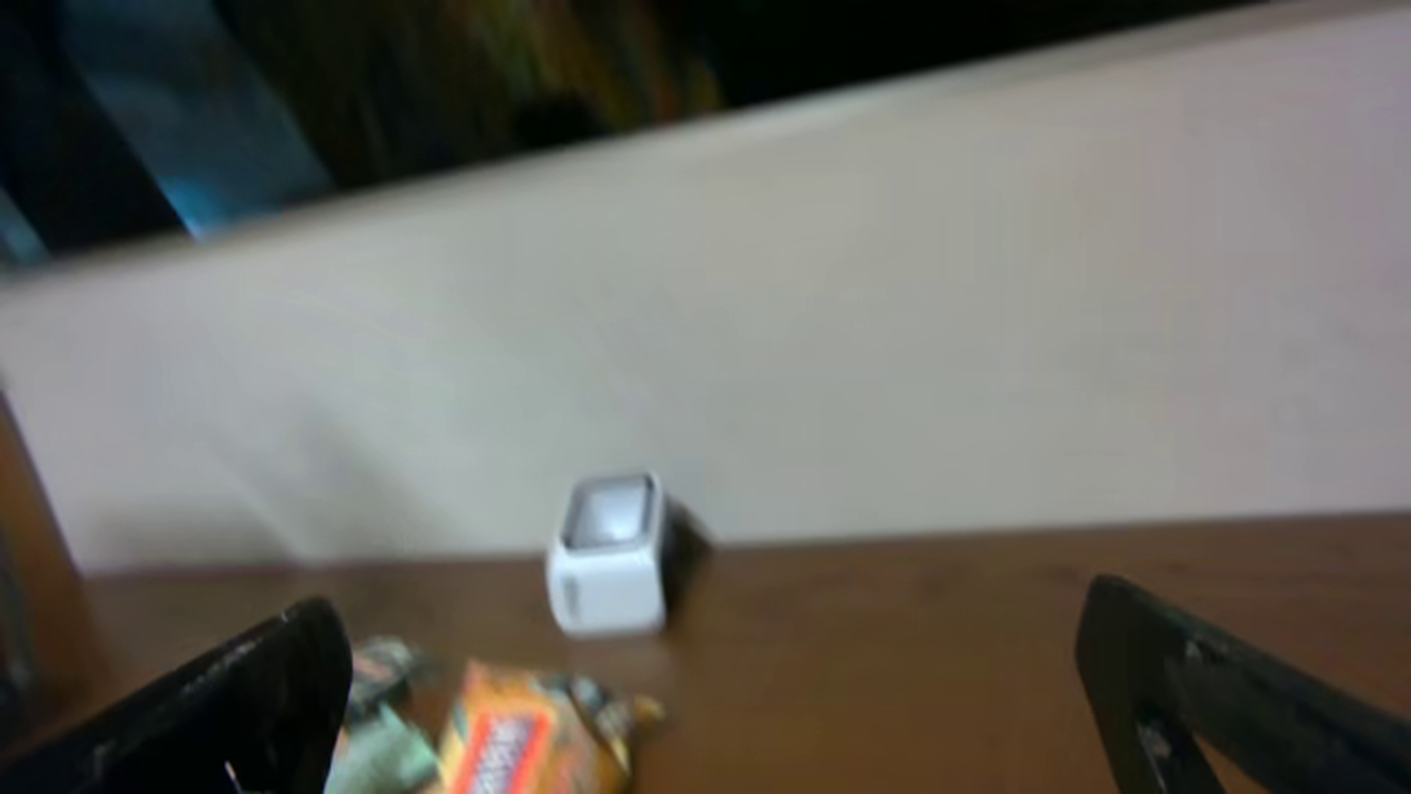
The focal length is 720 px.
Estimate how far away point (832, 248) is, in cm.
58.0
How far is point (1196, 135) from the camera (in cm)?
50.0
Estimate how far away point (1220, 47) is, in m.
0.484
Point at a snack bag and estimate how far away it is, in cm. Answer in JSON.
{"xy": [541, 728], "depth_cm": 37.5}
